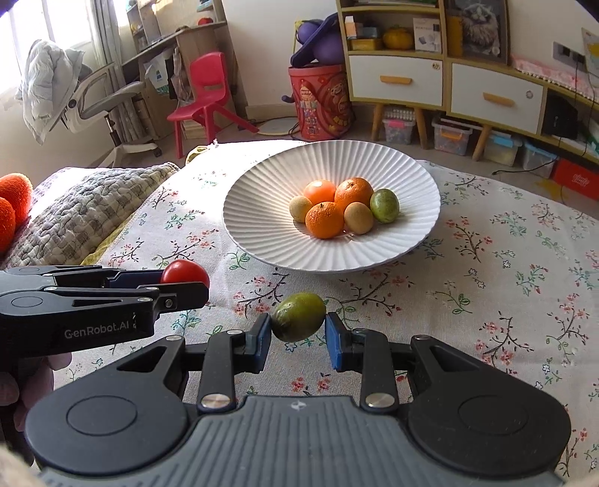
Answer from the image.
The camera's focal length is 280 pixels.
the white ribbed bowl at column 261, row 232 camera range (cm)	25.1
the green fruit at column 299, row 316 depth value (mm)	136
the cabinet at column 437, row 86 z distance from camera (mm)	773
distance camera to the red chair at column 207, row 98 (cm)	121.1
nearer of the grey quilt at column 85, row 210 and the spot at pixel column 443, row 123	grey quilt at column 85, row 210
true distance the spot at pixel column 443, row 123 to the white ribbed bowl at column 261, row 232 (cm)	102.6
